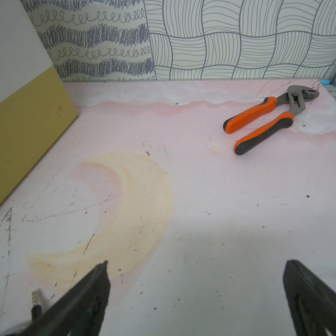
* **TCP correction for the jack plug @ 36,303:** left 12.6 centimeters; down 7.0 centimeters
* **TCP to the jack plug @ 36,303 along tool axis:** 2.3 centimeters
